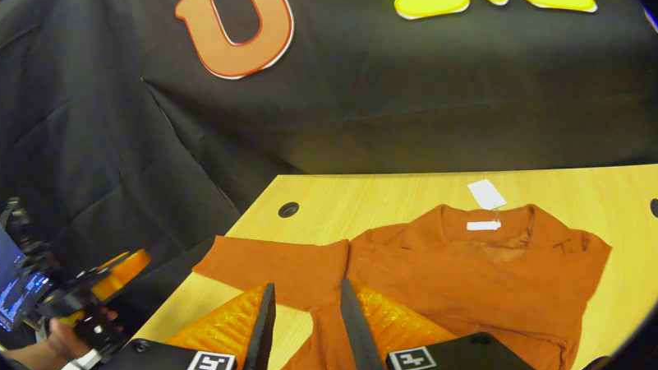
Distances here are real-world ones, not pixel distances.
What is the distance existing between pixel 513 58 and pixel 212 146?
2.533ft

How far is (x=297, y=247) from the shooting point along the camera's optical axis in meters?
0.488

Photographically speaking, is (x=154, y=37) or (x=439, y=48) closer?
(x=439, y=48)

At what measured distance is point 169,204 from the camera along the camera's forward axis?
2.510ft

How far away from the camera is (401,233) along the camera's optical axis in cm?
41.8

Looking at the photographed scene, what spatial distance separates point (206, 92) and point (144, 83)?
0.783 feet

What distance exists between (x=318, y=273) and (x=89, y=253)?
97.5 cm

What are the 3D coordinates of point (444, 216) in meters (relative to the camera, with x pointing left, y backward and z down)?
(-0.198, -0.417, 0.062)

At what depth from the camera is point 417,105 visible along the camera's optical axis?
0.425 m

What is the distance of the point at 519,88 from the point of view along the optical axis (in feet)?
1.047

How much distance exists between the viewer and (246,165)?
745 millimetres

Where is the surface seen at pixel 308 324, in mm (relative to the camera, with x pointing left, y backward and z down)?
(25, -338, 233)

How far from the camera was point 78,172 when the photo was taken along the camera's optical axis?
66.3 centimetres

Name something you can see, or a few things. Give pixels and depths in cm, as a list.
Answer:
- long-sleeved shirt (475, 275): 30.4 cm
- pale wood counter (384, 193): 54.3 cm

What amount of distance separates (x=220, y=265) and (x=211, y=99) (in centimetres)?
44.1

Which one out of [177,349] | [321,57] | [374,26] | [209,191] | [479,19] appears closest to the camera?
[177,349]

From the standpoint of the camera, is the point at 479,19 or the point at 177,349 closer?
the point at 177,349

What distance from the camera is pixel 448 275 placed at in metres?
0.322
